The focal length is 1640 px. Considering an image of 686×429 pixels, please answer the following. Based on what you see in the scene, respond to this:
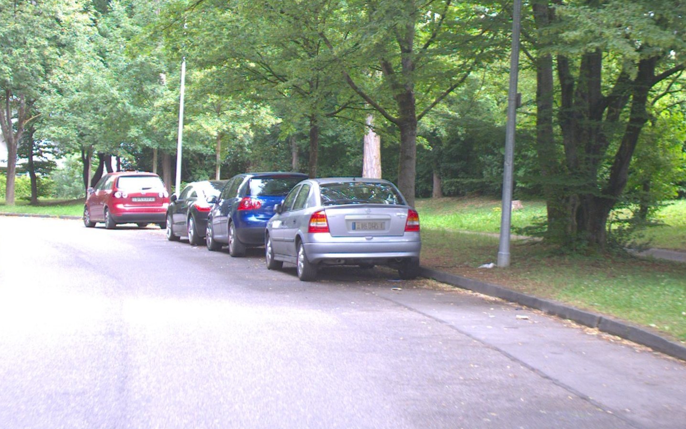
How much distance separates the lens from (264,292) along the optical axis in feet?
67.1

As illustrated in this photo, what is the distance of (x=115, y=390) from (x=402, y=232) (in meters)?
11.4

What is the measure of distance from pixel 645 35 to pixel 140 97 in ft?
128

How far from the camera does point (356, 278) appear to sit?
77.2 feet

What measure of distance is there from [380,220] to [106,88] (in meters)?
35.6

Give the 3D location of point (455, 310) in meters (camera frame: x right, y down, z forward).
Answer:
(1.22, 1.03, 17.83)

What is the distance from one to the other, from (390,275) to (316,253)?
1522 mm

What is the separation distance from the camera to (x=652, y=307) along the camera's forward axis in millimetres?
15821

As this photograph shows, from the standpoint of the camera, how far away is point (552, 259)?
23328mm

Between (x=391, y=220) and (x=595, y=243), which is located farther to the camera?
(x=595, y=243)

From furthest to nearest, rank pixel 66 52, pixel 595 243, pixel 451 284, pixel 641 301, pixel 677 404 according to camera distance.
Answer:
pixel 66 52, pixel 595 243, pixel 451 284, pixel 641 301, pixel 677 404

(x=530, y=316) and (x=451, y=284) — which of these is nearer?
(x=530, y=316)

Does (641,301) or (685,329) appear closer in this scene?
(685,329)

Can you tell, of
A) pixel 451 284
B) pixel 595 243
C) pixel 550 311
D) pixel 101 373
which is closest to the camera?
pixel 101 373

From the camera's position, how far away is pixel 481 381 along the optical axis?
1206 centimetres

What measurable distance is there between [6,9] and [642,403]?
60.7 metres

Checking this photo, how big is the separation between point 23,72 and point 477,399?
57351 millimetres

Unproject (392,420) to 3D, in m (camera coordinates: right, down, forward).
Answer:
(0.31, 1.26, 10.17)

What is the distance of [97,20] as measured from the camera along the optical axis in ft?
224

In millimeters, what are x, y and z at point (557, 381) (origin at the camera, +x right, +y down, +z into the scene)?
(1559, 1204, 11916)

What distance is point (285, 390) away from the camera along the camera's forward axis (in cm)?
1133

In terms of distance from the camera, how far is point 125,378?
1183 centimetres

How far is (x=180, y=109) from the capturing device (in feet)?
182
